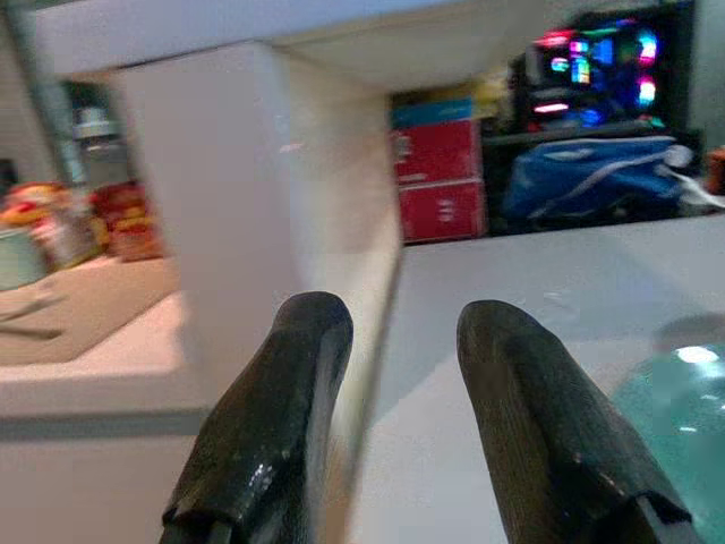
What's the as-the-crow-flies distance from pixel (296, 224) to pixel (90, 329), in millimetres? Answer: 284 millimetres
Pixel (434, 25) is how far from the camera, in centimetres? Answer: 29.8 centimetres
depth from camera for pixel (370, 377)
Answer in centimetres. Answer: 41.9 centimetres
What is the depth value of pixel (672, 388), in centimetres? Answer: 29.8 centimetres
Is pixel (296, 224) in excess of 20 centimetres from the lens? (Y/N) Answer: Y
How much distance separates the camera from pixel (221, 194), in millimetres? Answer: 280 millimetres
